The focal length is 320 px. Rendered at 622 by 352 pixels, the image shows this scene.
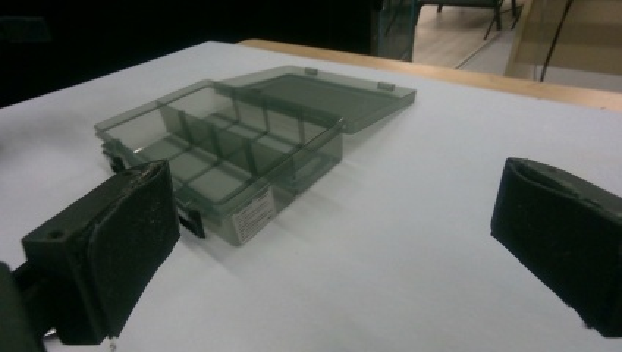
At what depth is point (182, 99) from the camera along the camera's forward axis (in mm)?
351

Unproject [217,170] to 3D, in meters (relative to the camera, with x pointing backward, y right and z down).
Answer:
(-0.290, -0.084, -0.004)

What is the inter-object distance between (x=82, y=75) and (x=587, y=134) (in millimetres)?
934

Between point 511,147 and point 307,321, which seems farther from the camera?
point 511,147

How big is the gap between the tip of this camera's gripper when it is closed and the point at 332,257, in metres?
0.102

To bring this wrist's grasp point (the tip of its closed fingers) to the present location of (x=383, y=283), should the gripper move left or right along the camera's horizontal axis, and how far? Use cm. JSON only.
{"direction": "right", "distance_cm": 3.4}

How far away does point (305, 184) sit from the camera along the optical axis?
254 millimetres

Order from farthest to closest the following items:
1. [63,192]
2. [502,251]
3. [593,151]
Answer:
[63,192] → [593,151] → [502,251]

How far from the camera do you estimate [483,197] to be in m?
0.230

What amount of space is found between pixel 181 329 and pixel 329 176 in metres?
0.155

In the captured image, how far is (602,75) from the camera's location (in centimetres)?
118.9

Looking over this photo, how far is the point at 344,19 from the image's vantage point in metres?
1.228

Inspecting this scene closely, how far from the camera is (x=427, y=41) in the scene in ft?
8.901

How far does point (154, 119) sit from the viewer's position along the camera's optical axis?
0.336 meters

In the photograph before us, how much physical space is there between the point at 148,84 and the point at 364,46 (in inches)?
39.64

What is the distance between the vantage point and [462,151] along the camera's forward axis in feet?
0.914

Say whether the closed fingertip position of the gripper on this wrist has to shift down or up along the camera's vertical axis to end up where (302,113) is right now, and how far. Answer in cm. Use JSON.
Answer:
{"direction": "up", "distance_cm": 6.4}

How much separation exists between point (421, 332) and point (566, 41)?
1.472 m

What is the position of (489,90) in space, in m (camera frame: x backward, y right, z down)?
(-0.402, 0.227, -0.109)

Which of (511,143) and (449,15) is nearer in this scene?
(511,143)

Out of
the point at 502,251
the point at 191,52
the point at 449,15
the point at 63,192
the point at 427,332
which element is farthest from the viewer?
the point at 449,15

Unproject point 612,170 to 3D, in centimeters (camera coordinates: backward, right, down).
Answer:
(-23.5, 22.4, -0.4)

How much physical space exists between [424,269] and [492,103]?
24.0 cm

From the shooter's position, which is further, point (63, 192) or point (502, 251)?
point (63, 192)

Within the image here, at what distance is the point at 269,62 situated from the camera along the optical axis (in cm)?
53.2

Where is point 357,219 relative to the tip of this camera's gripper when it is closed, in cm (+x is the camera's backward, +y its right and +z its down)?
(-11.5, 2.4, 2.5)

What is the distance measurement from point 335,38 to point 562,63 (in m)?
0.879
